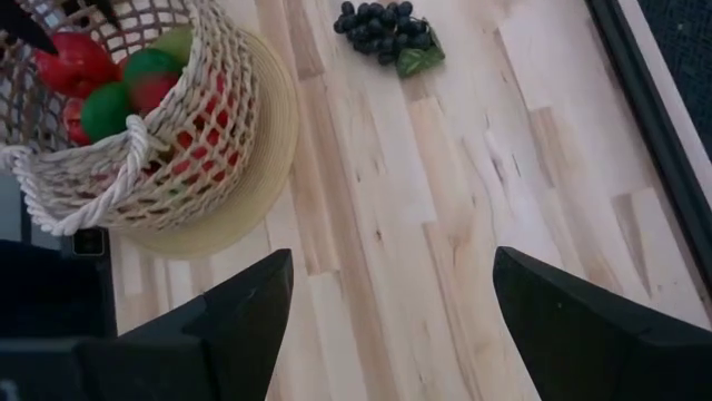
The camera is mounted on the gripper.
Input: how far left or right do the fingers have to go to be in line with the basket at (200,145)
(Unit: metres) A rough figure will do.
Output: 0.17 left
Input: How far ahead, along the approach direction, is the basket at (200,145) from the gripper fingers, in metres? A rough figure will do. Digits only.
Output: 0.26
